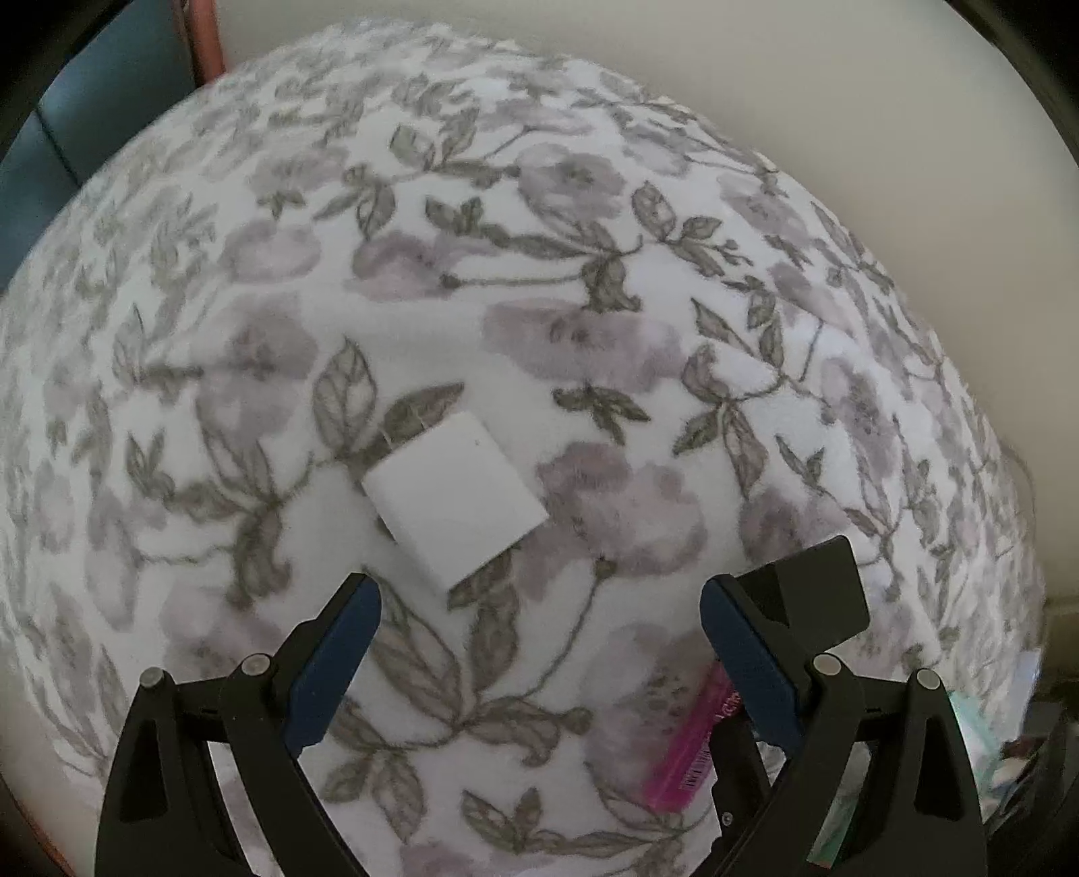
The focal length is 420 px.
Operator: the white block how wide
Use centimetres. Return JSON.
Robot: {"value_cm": 4.0}
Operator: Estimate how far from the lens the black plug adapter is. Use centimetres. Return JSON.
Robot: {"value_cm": 11.4}
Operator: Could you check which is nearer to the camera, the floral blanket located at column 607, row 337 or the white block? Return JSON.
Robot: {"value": "white block"}
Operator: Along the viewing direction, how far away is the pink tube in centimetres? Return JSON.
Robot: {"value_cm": 11.9}
